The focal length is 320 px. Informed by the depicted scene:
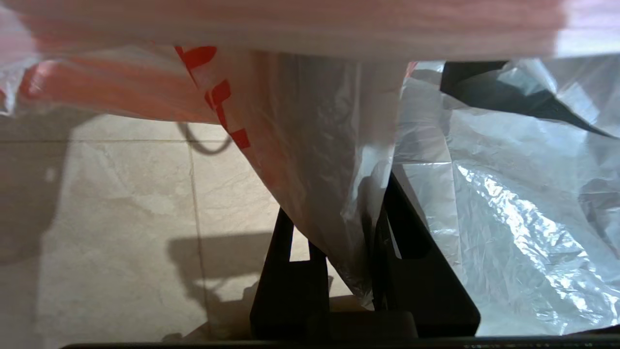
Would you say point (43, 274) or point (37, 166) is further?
point (43, 274)

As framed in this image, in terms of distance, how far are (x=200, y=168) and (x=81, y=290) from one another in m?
0.27

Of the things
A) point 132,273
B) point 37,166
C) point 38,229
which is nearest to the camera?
point 37,166

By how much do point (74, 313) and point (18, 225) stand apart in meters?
0.18

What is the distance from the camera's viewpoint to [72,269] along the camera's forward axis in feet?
1.39

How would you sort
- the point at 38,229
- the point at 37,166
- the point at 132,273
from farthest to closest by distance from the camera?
the point at 132,273 > the point at 38,229 > the point at 37,166

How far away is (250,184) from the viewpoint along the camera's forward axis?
1.325ft

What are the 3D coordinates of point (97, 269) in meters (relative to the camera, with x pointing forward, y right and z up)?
(0.433, -0.294, -0.128)

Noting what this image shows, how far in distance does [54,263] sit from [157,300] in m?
0.15

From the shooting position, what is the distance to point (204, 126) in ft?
1.15

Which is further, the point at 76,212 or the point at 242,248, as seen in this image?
the point at 242,248

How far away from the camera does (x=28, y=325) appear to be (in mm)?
464

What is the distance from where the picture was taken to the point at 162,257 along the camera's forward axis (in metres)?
0.44

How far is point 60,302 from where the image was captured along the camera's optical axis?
451 millimetres

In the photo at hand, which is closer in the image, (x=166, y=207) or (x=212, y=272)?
(x=166, y=207)

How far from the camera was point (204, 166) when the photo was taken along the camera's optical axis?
0.38 m

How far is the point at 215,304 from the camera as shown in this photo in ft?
1.72

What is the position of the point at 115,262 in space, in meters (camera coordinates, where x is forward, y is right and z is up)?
(0.432, -0.268, -0.118)

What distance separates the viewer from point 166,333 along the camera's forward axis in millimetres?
543

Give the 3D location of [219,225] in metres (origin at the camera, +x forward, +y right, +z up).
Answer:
(0.431, -0.124, -0.066)

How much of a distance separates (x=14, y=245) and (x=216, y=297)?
271 mm

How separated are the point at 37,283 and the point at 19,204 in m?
0.14
